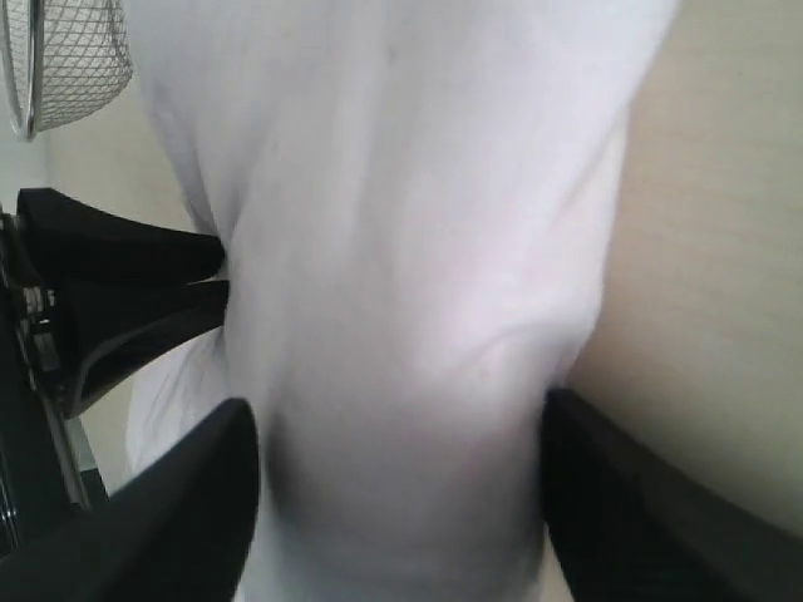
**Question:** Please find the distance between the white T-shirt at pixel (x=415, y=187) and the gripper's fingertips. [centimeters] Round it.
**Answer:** 5

